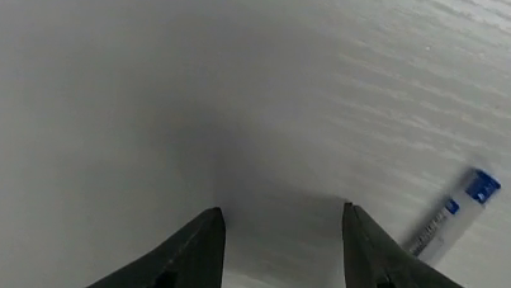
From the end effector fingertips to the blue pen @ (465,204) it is 5.5cm.
